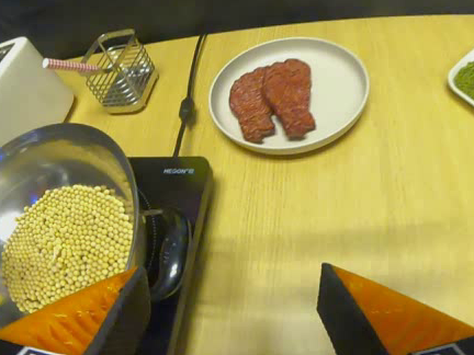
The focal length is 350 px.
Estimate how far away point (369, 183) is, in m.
0.34
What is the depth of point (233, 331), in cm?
27.1
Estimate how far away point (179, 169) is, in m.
0.34
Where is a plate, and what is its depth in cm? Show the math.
Position in the image: (340, 72)
Endpoints: (212, 118), (366, 74)
Size in pixels = √((366 - 212)² + (118 - 74)²) = 160 px
Real size ≈ 21.2 cm
Depth = focal length · real size / size in pixels = 350 · 21.2 / 160 = 46.4 cm
